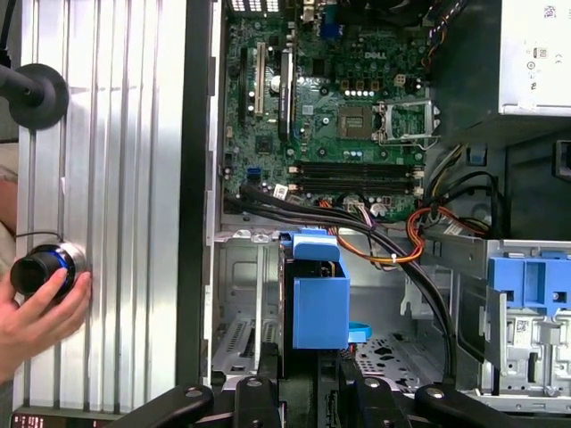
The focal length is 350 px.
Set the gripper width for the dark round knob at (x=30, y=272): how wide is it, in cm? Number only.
4
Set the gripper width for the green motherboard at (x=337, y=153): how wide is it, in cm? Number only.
24
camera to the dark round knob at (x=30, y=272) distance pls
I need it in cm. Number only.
41
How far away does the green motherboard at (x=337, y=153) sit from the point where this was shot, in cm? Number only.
43
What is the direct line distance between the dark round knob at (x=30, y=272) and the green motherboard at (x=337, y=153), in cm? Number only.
39
